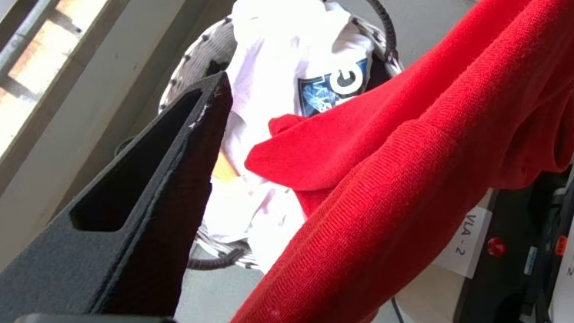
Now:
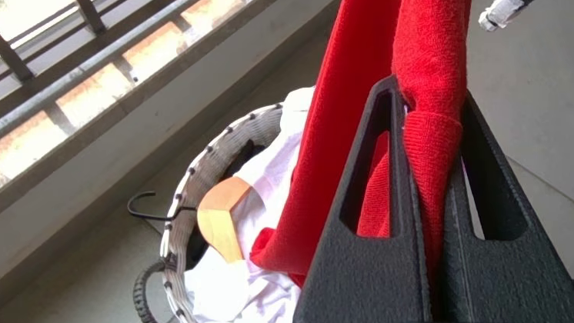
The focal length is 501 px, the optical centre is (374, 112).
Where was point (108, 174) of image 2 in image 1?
[93, 127]
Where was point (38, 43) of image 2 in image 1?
out of view
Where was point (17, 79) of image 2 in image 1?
out of view
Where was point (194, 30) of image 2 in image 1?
out of view
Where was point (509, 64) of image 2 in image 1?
out of view
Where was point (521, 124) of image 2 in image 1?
out of view
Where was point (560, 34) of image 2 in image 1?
out of view
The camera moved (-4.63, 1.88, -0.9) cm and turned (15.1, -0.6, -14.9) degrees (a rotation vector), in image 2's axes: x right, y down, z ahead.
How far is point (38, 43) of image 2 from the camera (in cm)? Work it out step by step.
Same point in image 1: out of view, so can't triangulate
Estimated depth ≈ 80.1 cm
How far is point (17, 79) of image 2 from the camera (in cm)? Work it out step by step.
Same point in image 1: out of view, so can't triangulate
Estimated depth ≈ 76.8 cm
